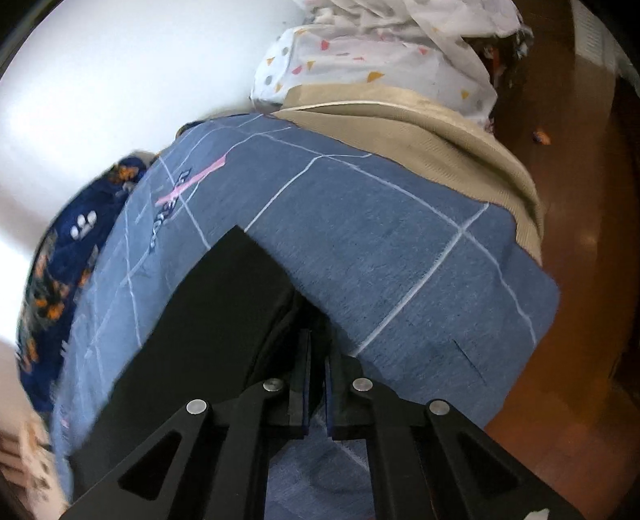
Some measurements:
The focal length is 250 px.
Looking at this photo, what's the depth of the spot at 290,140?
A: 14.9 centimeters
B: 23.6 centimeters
B: 23.6 centimeters
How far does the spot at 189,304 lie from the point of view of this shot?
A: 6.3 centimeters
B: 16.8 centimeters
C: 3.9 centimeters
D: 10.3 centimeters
B: 16.8 centimeters
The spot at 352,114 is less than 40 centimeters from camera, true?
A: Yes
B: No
A: Yes
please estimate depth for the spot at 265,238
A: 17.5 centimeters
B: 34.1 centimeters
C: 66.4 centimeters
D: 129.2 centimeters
A: 17.5 centimeters
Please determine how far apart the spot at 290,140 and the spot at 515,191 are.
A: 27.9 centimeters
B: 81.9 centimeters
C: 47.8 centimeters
A: 27.9 centimeters
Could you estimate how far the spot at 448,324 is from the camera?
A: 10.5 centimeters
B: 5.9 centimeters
A: 10.5 centimeters
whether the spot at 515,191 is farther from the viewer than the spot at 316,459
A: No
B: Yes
B: Yes
